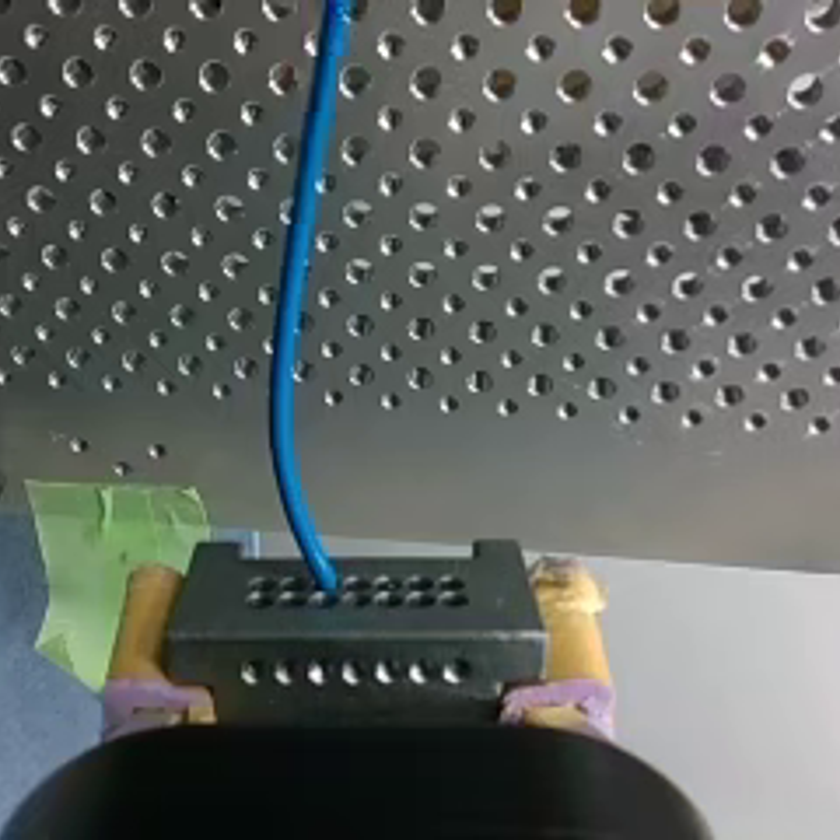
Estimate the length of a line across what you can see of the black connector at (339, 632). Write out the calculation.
Actual size ≈ 3.8 cm
Edges: (169, 635), (543, 630)
Apparent size = √((543 − 169)² + (635 − 630)²) = 374 px
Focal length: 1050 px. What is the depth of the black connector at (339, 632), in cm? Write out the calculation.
Depth = focal length × actual size ÷ apparent size = 1050 × 3.8 ÷ 374 = 10.7 cm
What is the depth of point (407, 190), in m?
0.311
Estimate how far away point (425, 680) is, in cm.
10.8
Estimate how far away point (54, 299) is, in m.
0.353
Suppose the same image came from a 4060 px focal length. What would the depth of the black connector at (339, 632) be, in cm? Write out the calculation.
Depth = focal length × actual size ÷ apparent size = 4060 × 3.8 ÷ 374 = 41.3 cm
